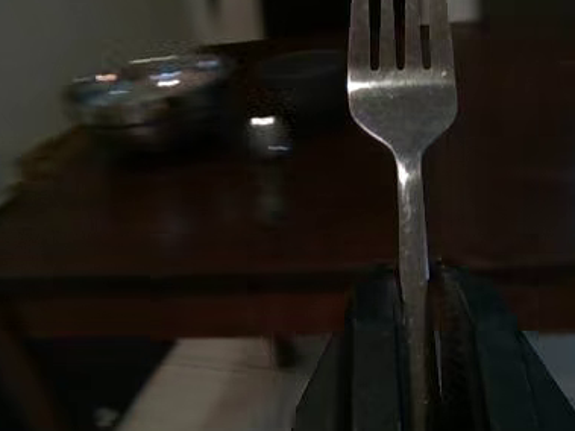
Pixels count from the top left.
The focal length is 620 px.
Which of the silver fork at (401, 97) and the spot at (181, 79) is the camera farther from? The spot at (181, 79) is the more distant one.
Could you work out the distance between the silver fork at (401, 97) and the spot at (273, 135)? About 42.8 centimeters apart.
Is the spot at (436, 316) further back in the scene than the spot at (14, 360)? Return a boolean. False
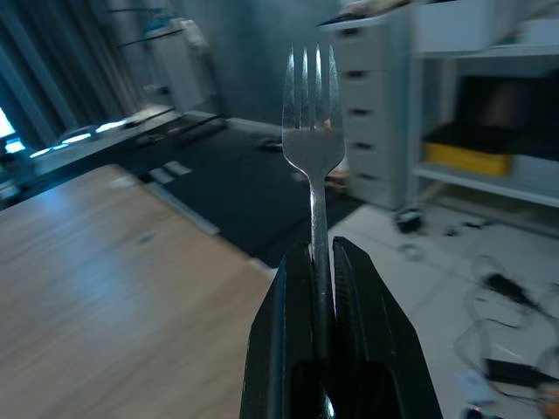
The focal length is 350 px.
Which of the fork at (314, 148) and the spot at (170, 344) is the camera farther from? The spot at (170, 344) is the more distant one.
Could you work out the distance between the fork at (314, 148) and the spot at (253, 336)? About 7.3 centimeters apart.
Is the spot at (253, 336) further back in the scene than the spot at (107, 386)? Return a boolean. False
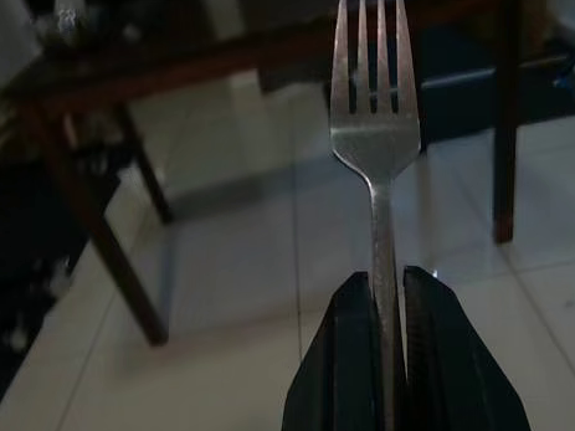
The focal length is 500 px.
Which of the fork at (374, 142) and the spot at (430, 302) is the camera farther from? The fork at (374, 142) is the more distant one.
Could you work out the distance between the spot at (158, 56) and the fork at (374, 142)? About 86.8 centimeters apart.
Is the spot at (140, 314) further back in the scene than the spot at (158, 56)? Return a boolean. True
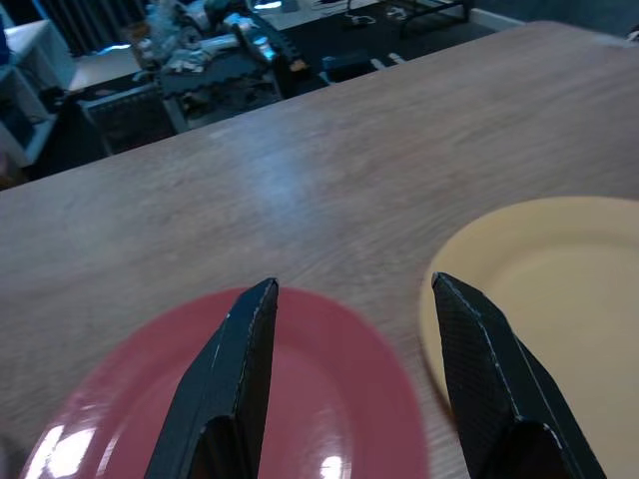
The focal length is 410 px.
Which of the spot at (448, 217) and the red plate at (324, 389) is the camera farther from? The spot at (448, 217) is the more distant one.
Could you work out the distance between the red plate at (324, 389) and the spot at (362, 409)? About 2.4 centimeters apart.
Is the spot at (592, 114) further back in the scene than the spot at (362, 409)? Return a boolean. True
